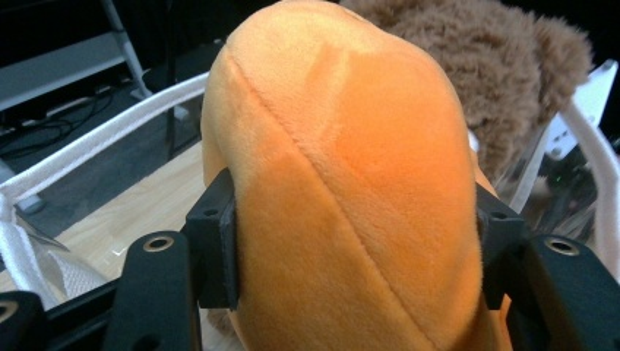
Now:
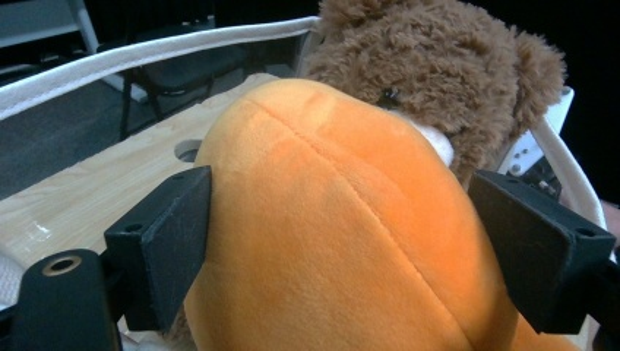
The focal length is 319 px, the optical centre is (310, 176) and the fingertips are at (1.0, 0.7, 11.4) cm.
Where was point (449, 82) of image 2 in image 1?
[466, 78]
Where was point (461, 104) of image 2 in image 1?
[480, 97]
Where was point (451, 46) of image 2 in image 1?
[464, 43]
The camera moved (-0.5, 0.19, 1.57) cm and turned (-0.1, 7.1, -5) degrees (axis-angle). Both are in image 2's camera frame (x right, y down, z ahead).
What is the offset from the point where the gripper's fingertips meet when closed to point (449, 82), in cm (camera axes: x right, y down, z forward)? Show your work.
Same point in image 1: (466, 78)
Lens distortion: small
Corrected for the turn = (466, 78) rotated by (0.1, -7.1, 5) degrees = (427, 94)
Parallax in x = 427 - 449 = -22 px
Pixels from centre = 427 - 310 = 117 px
Depth = (focal length × move right - pixels from centre × move ahead) / parallax = (319 × (-0.5) - 117 × 1.57) / (-22) = (-159.5 - 183.69) / (-22) = -343.19 / (-22) = 15.6 cm
Right of the camera = (x - centre x) × depth / focal length = (449 - 310) × 15.6 / 319 = 6.8 cm
Down from the camera = (y - centre y) × depth / focal length = (82 - 176) × 15.6 / 319 = -4.6 cm
From the fingertips = (right, down, depth) - fingertips = (6.8, -4.6, 15.6) - (1.0, 0.7, 11.4) = (5.8, -5.3, 4.2) cm
Between the fingers? no
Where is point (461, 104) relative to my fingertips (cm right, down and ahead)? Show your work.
Same point in image 1: (480, 97)
Lens distortion: small
Corrected for the turn = (480, 97) rotated by (0.1, -7.1, 5) degrees = (438, 113)
Parallax in x = 438 - 461 = -23 px
Pixels from centre = 438 - 310 = 128 px
Depth = (focal length × move right - pixels from centre × move ahead) / parallax = (319 × (-0.5) - 128 × 1.57) / (-23) = (-159.5 - 200.96) / (-23) = -360.46 / (-23) = 15.7 cm
Right of the camera = (x - centre x) × depth / focal length = (461 - 310) × 15.7 / 319 = 7.4 cm
Down from the camera = (y - centre y) × depth / focal length = (104 - 176) × 15.7 / 319 = -3.5 cm
From the fingertips = (right, down, depth) - fingertips = (7.4, -3.5, 15.7) - (1.0, 0.7, 11.4) = (6.4, -4.2, 4.3) cm
Between the fingers? no
